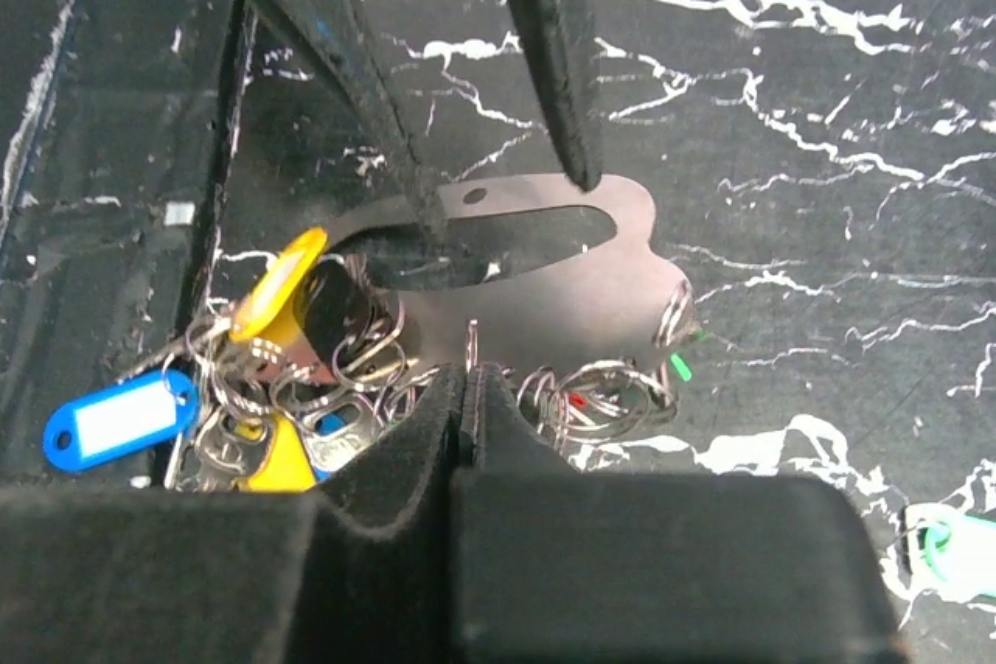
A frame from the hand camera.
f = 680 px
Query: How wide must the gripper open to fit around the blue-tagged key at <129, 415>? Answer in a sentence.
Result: The blue-tagged key at <129, 415> is roughly 2.2cm across.
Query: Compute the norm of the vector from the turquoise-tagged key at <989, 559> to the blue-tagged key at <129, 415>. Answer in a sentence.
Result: Going straight from the turquoise-tagged key at <989, 559> to the blue-tagged key at <129, 415> covers 27.2cm.
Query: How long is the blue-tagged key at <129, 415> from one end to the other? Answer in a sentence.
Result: From one end to the other, the blue-tagged key at <129, 415> is roughly 4.8cm.
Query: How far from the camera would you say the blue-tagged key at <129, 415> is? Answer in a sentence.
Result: In camera coordinates, the blue-tagged key at <129, 415> has a depth of 20.8cm.
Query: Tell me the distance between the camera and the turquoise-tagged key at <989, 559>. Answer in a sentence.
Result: The range from the camera to the turquoise-tagged key at <989, 559> is 20.8cm.
